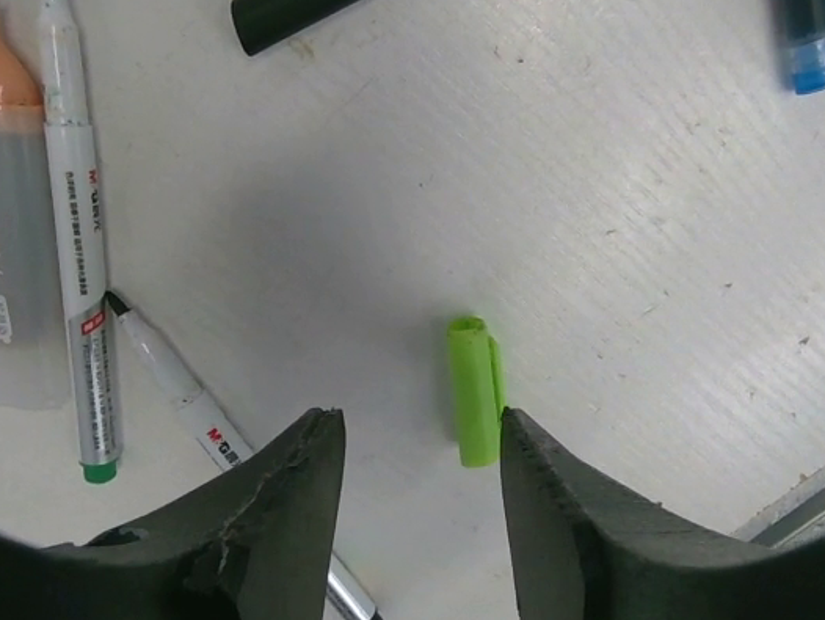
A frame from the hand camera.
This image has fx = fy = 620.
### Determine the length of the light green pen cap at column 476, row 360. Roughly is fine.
Around 4 cm, longest side.

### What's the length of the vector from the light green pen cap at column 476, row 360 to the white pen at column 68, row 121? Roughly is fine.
Looks like 11 cm.

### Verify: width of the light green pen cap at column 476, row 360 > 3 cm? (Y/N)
N

